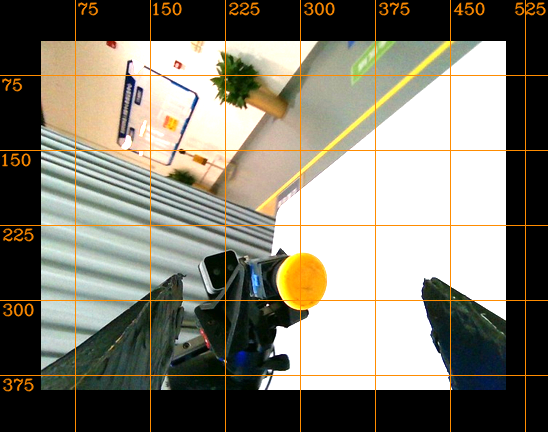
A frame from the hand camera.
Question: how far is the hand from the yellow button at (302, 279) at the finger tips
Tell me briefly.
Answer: From the end effector fingertips to the yellow button at (302, 279) it is 68 mm.

